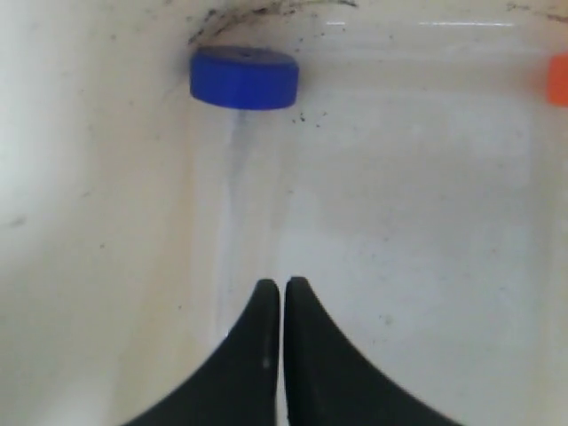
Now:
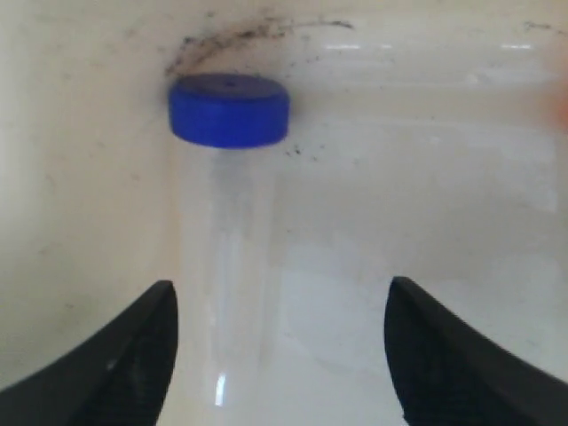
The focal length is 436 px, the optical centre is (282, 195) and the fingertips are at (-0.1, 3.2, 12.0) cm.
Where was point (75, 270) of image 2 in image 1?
[108, 215]
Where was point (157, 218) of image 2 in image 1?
[175, 178]
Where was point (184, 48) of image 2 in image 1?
[207, 19]
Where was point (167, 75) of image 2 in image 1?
[189, 45]
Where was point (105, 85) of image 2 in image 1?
[140, 47]
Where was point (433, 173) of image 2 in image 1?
[422, 139]
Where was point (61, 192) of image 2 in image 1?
[99, 142]
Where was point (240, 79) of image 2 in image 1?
[253, 51]
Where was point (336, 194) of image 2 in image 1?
[336, 158]
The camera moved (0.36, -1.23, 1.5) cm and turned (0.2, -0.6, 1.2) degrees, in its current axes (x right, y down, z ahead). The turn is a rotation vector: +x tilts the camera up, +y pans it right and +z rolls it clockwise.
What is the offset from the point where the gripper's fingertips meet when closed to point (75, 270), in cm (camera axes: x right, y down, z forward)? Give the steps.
Match in image 1: (108, 215)
Lens distortion: small
Corrected for the turn = (108, 215) rotated by (-0.2, 0.6, -1.2) degrees = (114, 220)
Disparity in y = 220 - 270 = -50 px
Pixels from centre = 220 - 195 = 25 px
Depth = (focal length × move down - pixels from centre × move ahead) / disparity = (436 × (-1.23) - 25 × 1.5) / (-50) = (-536.28 - 37.5) / (-50) = -573.78 / (-50) = 11.5 cm
Right of the camera = (x - centre x) × depth / focal length = (75 - 282) × 11.5 / 436 = -5.5 cm
Down from the camera = (y - centre y) × depth / focal length = (270 - 195) × 11.5 / 436 = 2.0 cm
Offset = (right, down, depth) - fingertips = (-5.5, 2.0, 11.5) - (-0.1, 3.2, 12.0) = (-5.4, -1.2, -0.5) cm
Between the fingers? no
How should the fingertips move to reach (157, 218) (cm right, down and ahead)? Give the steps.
Match in image 1: (175, 178)
Lens distortion: small
Corrected for the turn = (175, 178) rotated by (-0.2, 0.6, -1.2) degrees = (180, 182)
Disparity in y = 182 - 218 = -36 px
Pixels from centre = 182 - 195 = -13 px
Depth = (focal length × move down - pixels from centre × move ahead) / disparity = (436 × (-1.23) - (-13) × 1.5) / (-36) = (-536.28 - (-19.5)) / (-36) = -516.78 / (-36) = 14.4 cm
Right of the camera = (x - centre x) × depth / focal length = (157 - 282) × 14.4 / 436 = -4.1 cm
Down from the camera = (y - centre y) × depth / focal length = (218 - 195) × 14.4 / 436 = 0.8 cm
Offset = (right, down, depth) - fingertips = (-4.1, 0.8, 14.4) - (-0.1, 3.2, 12.0) = (-4.0, -2.4, 2.4) cm
Between the fingers? no
